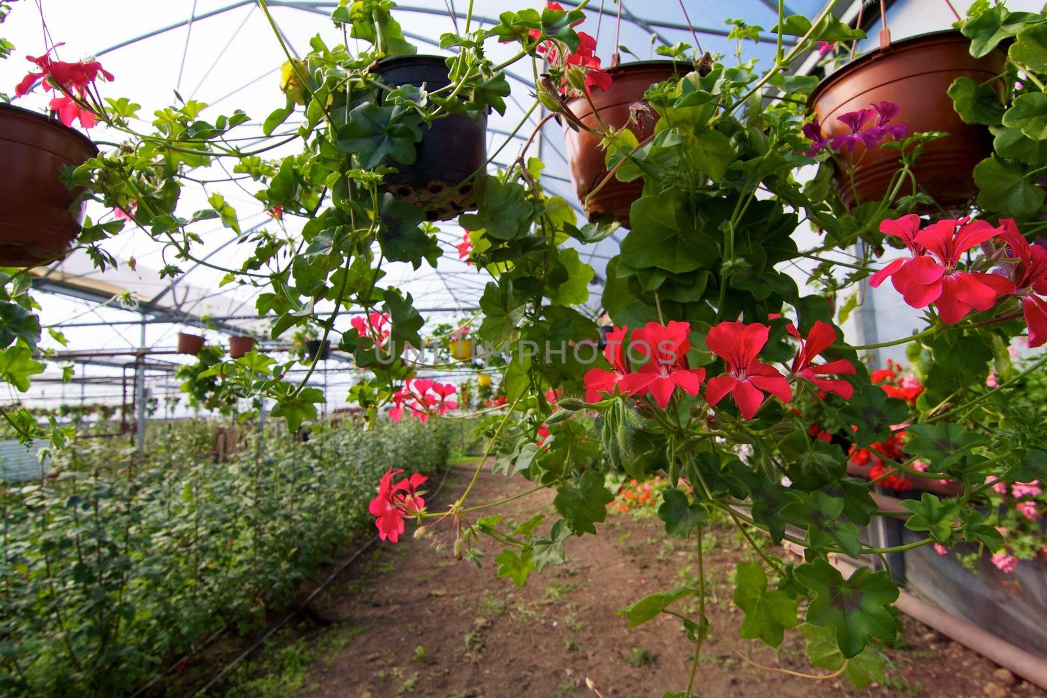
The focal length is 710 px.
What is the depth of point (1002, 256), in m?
0.33
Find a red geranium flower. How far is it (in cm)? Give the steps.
Position in the image: (942, 267)
Opposite edges: (879, 228), (1013, 292)
Apparent size = sqrt((1013 - 879)^2 + (292 - 228)^2) = 148 px
Real size ≈ 6.7 cm
Depth = focal length * real size / apparent size = 710 * 6.7 / 148 = 32.1 cm
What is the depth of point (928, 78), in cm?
53.1
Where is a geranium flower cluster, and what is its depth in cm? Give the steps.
Position in the image: (726, 347)
Opposite edges: (585, 375), (853, 366)
Apparent size = sqrt((853 - 585)^2 + (375 - 366)^2) = 268 px
Real size ≈ 12.2 cm
Depth = focal length * real size / apparent size = 710 * 12.2 / 268 = 32.3 cm
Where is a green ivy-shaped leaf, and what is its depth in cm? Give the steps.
Position in the image: (851, 604)
Opposite edges: (797, 567), (896, 635)
Apparent size = sqrt((896 - 797)^2 + (635 - 567)^2) = 120 px
Real size ≈ 6.0 cm
Depth = focal length * real size / apparent size = 710 * 6.0 / 120 = 35.5 cm
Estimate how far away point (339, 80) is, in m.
0.44
